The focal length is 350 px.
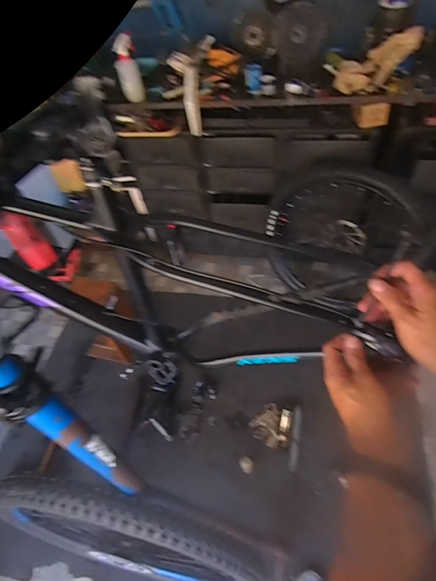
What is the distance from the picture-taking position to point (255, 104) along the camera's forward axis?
1314 mm

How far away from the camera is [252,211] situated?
1756 millimetres

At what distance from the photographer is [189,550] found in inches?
27.07

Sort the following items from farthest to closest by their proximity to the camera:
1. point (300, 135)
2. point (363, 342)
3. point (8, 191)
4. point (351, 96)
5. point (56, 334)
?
point (56, 334), point (300, 135), point (351, 96), point (363, 342), point (8, 191)

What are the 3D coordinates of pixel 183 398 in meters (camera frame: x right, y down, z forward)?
(-0.150, 0.475, 1.554)

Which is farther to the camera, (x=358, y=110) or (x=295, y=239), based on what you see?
(x=295, y=239)

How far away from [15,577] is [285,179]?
1.849 m

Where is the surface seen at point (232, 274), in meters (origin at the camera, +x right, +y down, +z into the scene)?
(0.083, -0.093, 2.029)

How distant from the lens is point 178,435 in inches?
58.09

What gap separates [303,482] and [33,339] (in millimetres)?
1490

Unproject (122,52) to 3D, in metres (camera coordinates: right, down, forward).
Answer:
(-0.358, -0.889, 1.325)

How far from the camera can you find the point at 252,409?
1.542m

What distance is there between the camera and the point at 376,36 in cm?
132.5

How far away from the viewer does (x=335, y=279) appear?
1.691 metres

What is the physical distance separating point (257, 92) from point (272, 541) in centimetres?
160.2

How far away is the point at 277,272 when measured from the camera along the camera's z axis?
179.0 cm

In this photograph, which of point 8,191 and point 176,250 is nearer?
point 8,191

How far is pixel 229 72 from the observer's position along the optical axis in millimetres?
1361

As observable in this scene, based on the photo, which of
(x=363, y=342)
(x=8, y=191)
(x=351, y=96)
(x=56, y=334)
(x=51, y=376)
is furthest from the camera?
(x=56, y=334)

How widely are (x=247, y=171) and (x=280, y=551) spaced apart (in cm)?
146.5

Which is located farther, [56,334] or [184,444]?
[56,334]

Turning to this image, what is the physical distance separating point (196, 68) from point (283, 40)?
1.252ft

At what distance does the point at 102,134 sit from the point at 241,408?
137.9 cm
